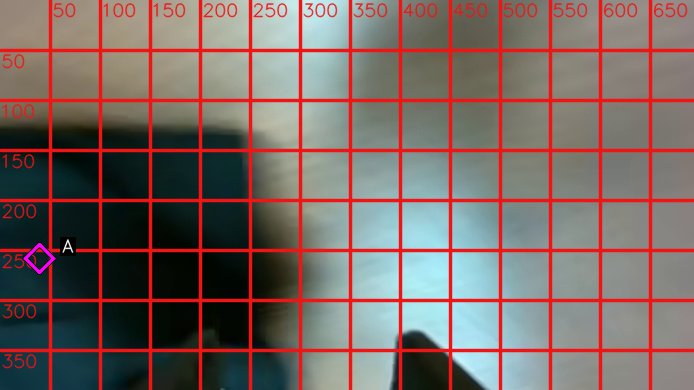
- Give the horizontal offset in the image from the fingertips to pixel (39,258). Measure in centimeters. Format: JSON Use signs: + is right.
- {"right_cm": -12.2}
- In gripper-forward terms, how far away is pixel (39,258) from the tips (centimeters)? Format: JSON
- {"value_cm": 10.4}
